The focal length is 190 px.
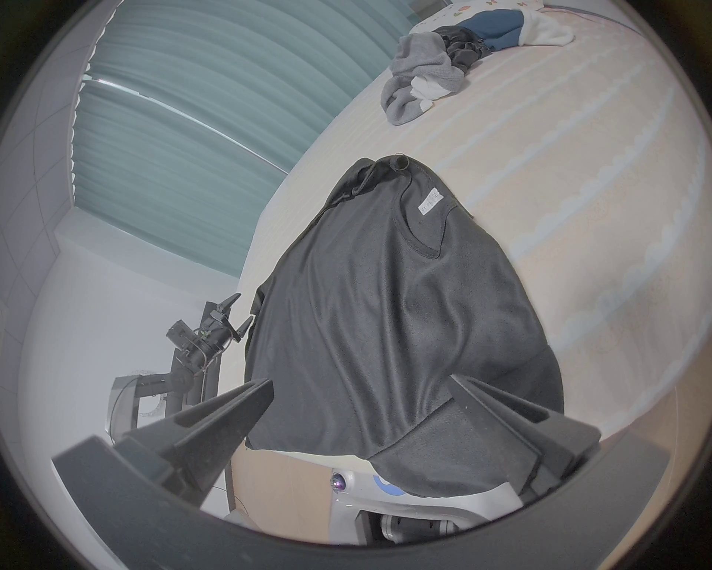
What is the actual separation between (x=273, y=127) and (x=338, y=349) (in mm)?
1649

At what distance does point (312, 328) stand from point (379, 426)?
0.558ft

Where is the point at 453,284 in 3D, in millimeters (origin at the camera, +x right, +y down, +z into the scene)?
(81, -1, 148)

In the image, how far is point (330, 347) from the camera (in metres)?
0.230

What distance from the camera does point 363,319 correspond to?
0.699 feet

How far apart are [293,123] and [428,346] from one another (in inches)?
65.59

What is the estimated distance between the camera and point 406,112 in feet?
0.990

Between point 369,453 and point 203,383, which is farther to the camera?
point 203,383

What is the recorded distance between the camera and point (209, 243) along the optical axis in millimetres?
1867

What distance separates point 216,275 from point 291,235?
92.86 inches

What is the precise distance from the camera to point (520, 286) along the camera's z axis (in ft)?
0.347

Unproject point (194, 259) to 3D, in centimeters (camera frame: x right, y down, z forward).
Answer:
(-207.1, -33.1, 201.0)

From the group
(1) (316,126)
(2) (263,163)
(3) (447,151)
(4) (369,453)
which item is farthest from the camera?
(2) (263,163)

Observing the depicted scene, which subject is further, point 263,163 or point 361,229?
point 263,163

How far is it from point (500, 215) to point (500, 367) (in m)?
0.130

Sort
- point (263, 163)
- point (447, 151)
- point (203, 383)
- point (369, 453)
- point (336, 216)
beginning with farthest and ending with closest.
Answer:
point (203, 383), point (263, 163), point (336, 216), point (447, 151), point (369, 453)

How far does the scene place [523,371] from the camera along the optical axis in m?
0.093

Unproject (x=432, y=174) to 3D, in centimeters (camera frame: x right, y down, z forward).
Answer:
(9.2, -13.1, 19.9)

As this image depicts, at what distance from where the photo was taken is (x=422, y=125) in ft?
0.871

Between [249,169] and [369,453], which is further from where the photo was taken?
[249,169]

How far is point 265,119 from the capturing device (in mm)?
1049

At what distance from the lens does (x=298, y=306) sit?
33.9 cm

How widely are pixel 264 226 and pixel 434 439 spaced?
1165 millimetres
